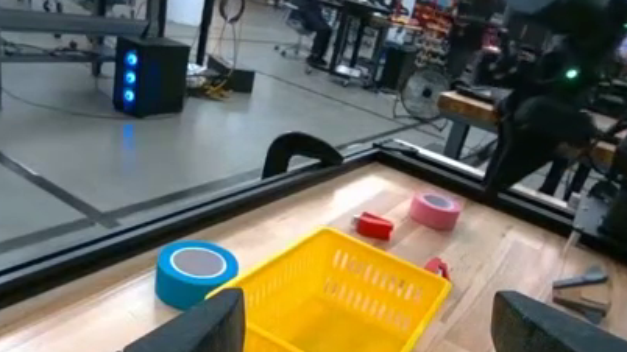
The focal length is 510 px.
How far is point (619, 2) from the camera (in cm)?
42.8
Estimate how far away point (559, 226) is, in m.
0.736
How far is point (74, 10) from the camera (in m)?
3.325
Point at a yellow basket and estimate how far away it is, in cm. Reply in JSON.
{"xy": [342, 301], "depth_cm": 40.7}
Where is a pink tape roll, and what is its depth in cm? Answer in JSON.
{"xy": [435, 209], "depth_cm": 62.1}
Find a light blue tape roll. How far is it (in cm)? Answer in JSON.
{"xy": [195, 264], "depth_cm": 36.8}
